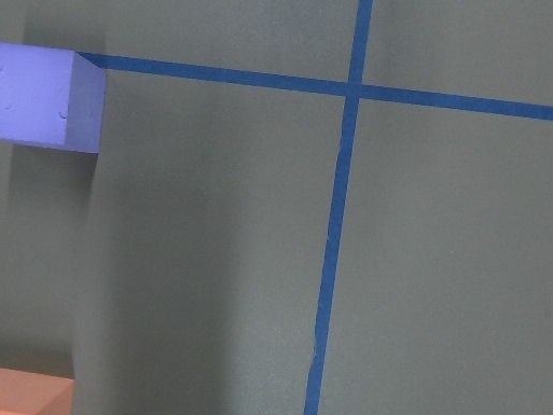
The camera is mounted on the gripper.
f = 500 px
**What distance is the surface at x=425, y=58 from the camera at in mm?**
roughly 365 millimetres

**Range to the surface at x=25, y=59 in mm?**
roughly 307 millimetres

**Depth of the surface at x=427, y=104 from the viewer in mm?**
roughly 366 millimetres

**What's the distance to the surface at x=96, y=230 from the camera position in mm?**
roughly 367 millimetres

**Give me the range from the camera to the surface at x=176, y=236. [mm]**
roughly 368 millimetres

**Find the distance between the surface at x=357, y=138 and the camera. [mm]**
roughly 367 millimetres

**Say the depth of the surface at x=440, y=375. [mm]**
roughly 370 millimetres

